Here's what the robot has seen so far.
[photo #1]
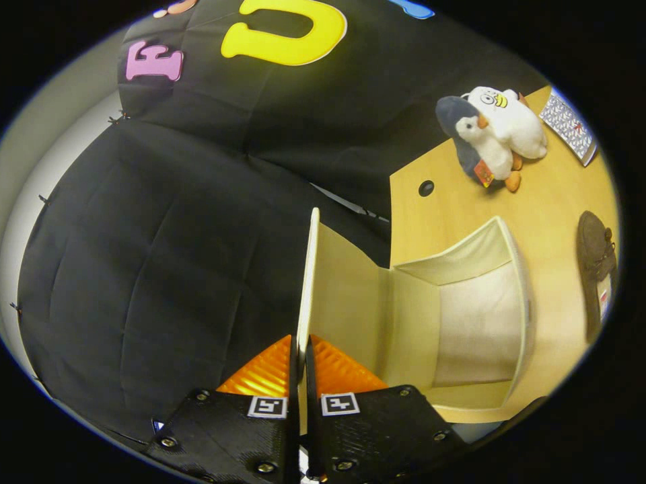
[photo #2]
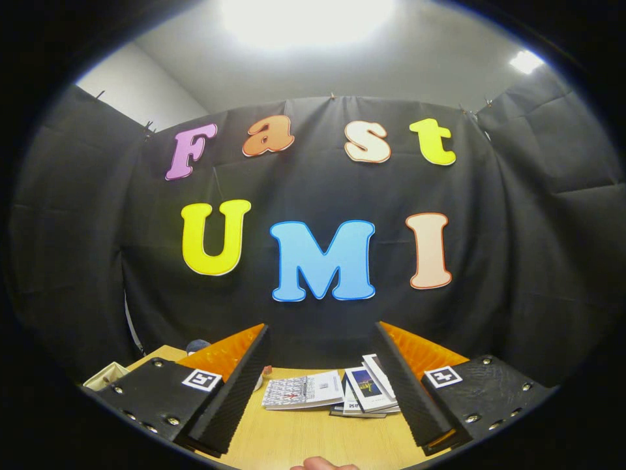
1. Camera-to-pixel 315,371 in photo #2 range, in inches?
around 26.6 inches
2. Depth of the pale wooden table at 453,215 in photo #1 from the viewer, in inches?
around 19.3 inches
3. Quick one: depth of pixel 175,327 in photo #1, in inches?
around 23.7 inches
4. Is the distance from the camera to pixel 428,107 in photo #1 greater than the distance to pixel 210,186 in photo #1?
nope
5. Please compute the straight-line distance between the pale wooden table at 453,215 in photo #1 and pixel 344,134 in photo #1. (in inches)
around 19.5 inches
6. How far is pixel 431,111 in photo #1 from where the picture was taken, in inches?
around 20.0 inches
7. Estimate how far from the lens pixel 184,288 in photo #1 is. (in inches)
around 26.3 inches
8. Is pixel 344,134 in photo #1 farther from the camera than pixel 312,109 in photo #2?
nope
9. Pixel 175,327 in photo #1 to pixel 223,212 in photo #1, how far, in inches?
around 21.4 inches
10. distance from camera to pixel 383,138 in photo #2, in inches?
around 32.1 inches
